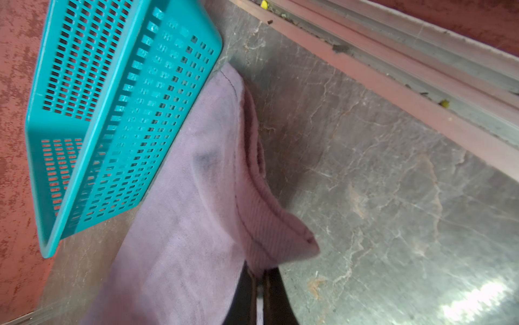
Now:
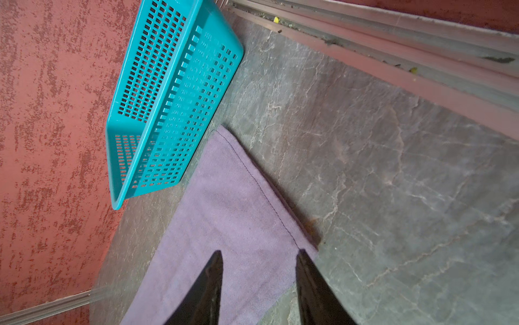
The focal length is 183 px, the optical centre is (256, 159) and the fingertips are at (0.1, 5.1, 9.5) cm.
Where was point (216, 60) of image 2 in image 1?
[185, 56]
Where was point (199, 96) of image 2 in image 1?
[161, 103]
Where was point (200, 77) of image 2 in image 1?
[162, 80]
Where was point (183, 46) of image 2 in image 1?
[135, 37]
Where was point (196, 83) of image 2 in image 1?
[157, 89]
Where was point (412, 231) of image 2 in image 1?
[448, 317]
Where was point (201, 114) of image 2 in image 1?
[167, 125]
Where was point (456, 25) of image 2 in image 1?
[491, 50]
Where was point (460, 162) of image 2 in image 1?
[516, 246]
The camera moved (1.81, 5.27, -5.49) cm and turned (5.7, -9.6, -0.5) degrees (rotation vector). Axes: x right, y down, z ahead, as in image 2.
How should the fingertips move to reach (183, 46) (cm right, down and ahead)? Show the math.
Same point in image 1: (135, 37)
Lens distortion: small, but non-square pixels can throw off triangulation
Depth ≈ 20.7 cm
Right of the camera ≈ -8.2 cm
Down from the camera ≈ -12.0 cm
Offset = (right, down, depth) - fingertips = (-8.2, -12.0, 20.7) - (0.1, 5.1, 9.5) = (-8.3, -17.1, 11.2) cm
Between the fingers? no
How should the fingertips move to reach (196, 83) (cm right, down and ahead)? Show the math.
Same point in image 1: (157, 89)
Lens distortion: small, but non-square pixels can throw off triangulation
Depth ≈ 26.0 cm
Right of the camera ≈ -8.6 cm
Down from the camera ≈ -10.0 cm
Offset = (right, down, depth) - fingertips = (-8.6, -10.0, 26.0) - (0.1, 5.1, 9.5) = (-8.7, -15.1, 16.5) cm
Between the fingers? no
